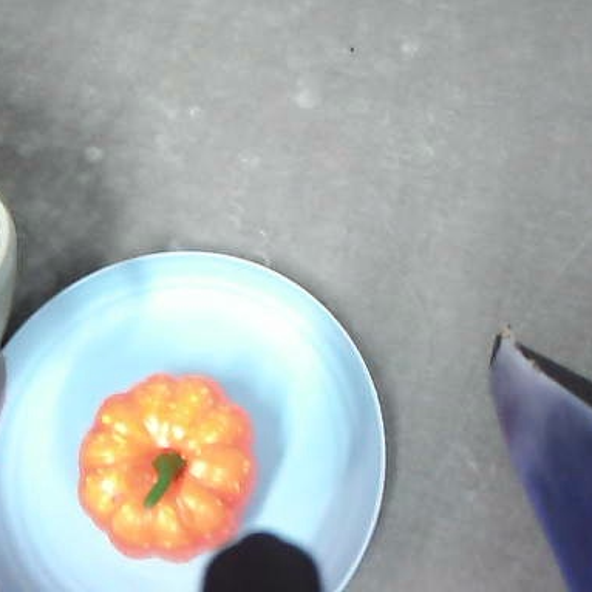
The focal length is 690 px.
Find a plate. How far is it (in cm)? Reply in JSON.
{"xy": [207, 314], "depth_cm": 38.6}
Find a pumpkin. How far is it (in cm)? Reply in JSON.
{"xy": [167, 461], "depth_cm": 29.1}
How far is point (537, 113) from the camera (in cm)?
46.1
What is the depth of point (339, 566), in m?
0.31
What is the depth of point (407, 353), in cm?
37.9
